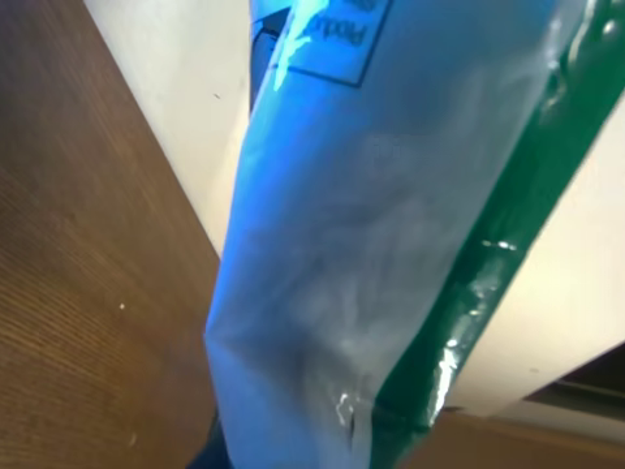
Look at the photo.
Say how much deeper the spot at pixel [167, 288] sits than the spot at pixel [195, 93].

9.6 cm

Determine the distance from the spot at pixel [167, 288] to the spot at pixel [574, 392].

44.0 cm

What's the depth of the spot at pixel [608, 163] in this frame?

21.2 cm

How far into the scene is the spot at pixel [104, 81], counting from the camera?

22.1 cm

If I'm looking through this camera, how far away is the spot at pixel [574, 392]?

47.0 cm

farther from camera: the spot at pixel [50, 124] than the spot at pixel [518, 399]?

no

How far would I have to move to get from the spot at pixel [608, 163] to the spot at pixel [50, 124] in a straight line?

26.7 cm

